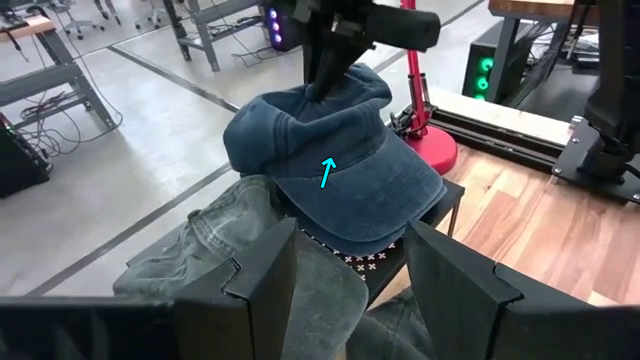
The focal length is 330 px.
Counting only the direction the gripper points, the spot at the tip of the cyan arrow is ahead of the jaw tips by 21.3 cm.
